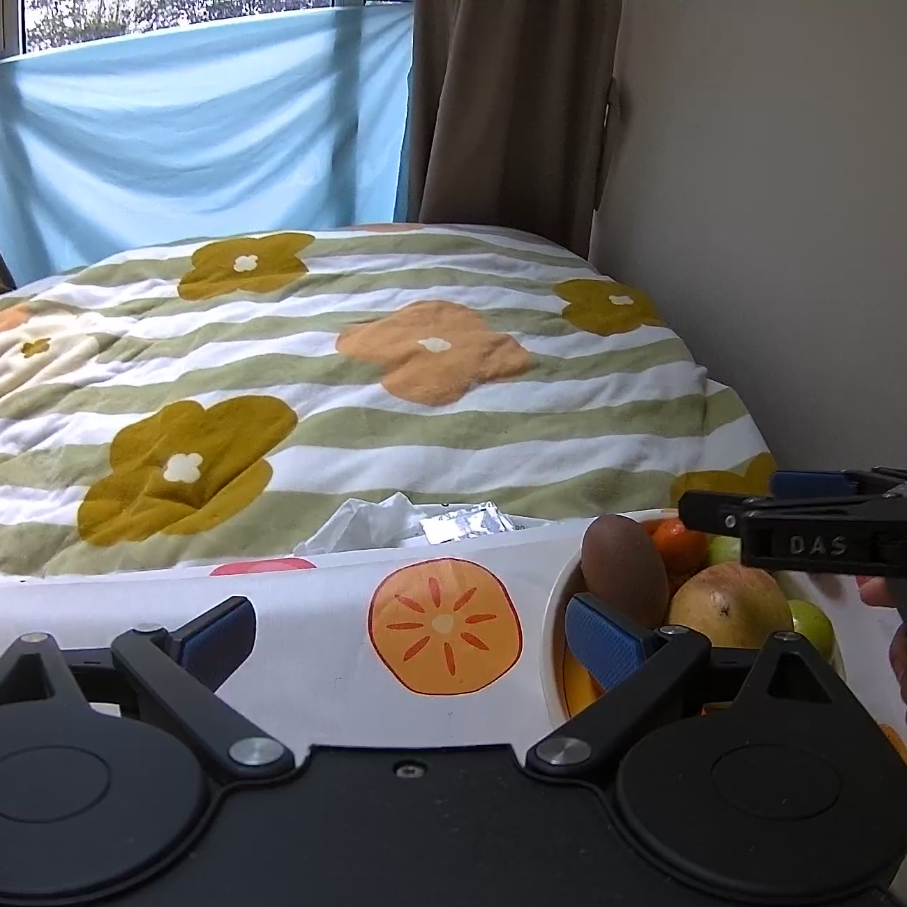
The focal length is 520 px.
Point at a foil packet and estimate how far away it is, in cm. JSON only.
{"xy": [469, 520], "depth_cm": 49.3}
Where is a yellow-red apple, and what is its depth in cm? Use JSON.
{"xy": [730, 605], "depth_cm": 20.1}
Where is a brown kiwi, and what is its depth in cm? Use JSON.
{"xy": [624, 571], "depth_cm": 23.5}
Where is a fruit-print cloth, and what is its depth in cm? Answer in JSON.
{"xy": [315, 628], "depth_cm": 27.0}
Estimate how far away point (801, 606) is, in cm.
22.8
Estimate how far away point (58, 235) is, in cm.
109.5
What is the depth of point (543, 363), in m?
0.783
